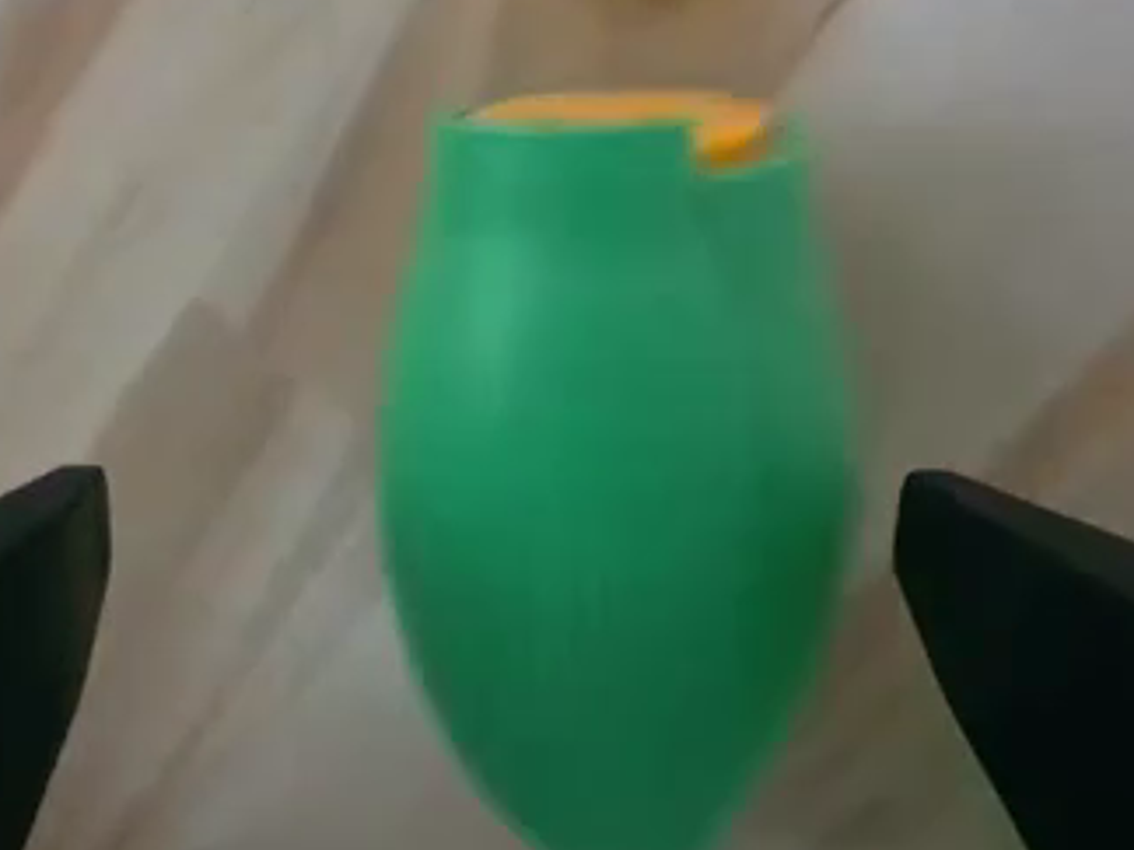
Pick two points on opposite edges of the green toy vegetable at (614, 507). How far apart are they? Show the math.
True size ≈ 4.3 cm
Endpoints: (379, 507), (859, 507)
Apparent size = 859 - 379 = 480 px
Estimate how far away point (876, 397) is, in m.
0.136
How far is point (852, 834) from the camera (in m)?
0.152
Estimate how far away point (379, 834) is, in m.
0.167
